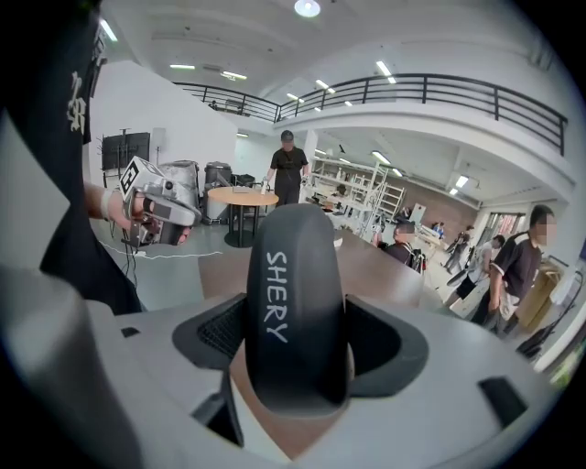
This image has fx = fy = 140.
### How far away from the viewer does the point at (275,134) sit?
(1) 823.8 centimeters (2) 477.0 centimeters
(2) 477.0 centimeters

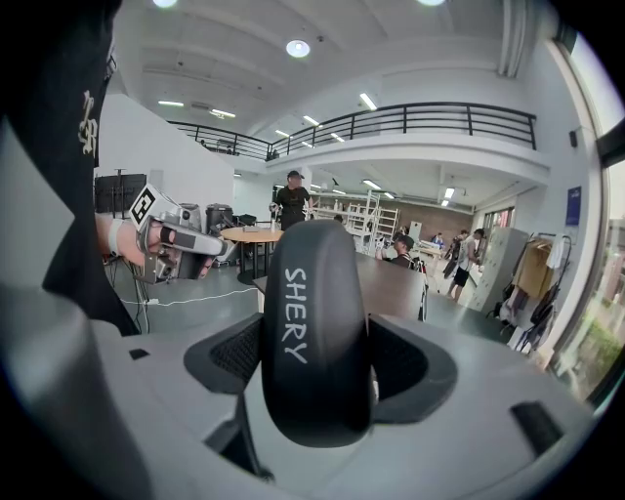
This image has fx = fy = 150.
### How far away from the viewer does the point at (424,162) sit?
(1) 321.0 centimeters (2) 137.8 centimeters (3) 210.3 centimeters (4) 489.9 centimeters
(3) 210.3 centimeters

